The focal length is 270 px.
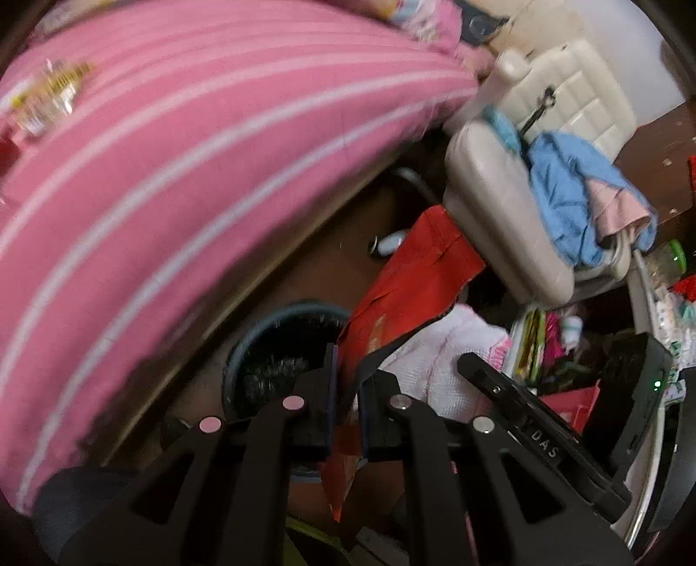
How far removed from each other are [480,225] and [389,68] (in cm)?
37.0

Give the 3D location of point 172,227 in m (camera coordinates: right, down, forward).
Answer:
(-0.136, -0.044, 0.176)

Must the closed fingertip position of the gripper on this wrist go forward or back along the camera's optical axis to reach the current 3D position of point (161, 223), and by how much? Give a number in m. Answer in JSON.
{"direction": "forward", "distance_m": 0.036}

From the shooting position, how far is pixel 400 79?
362 mm

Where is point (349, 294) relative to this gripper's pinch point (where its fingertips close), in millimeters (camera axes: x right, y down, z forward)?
(11, -6, 646)

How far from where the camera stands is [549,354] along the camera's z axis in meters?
0.621

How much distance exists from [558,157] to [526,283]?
42.1 centimetres

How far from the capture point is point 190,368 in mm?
527

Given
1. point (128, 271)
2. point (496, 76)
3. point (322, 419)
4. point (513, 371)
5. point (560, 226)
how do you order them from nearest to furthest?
1. point (322, 419)
2. point (128, 271)
3. point (496, 76)
4. point (560, 226)
5. point (513, 371)

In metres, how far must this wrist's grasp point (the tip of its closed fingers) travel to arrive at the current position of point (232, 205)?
0.170

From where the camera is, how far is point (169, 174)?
0.163 metres

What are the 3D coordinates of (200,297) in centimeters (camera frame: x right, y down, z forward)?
(-13.4, 1.2, 22.2)

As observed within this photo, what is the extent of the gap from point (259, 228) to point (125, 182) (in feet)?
0.463

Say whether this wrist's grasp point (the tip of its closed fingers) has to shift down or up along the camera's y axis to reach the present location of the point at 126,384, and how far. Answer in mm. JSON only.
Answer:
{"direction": "down", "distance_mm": 55}

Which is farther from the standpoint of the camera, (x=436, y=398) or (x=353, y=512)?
(x=353, y=512)

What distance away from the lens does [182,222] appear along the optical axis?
0.182m

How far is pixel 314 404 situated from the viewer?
82 mm

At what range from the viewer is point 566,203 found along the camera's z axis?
0.543 meters

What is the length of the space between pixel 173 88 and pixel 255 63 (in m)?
0.104

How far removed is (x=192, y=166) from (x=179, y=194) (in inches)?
1.00

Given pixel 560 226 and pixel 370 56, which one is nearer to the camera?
pixel 370 56

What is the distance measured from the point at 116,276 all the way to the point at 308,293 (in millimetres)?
580

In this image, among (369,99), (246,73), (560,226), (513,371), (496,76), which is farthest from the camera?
(513,371)

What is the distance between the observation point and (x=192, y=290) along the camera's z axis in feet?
0.682

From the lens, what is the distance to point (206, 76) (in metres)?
0.178

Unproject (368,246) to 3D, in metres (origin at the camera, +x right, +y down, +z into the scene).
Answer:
(0.074, -0.121, 0.856)

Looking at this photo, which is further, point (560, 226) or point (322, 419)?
point (560, 226)
